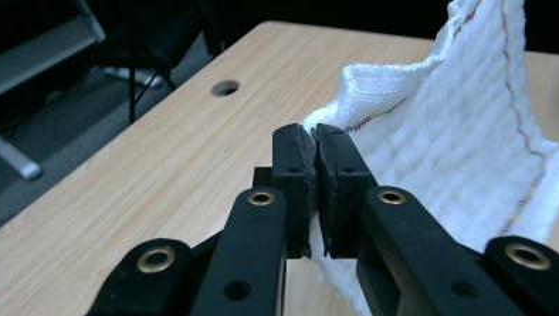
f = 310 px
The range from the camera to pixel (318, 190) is 3.8 in.
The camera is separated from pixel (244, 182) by 14.7 in.
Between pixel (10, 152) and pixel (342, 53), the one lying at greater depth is pixel (10, 152).
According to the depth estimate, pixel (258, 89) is 20.0 in from the camera.
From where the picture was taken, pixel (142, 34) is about 50.6 in away.
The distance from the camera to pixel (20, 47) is 68.0 in.
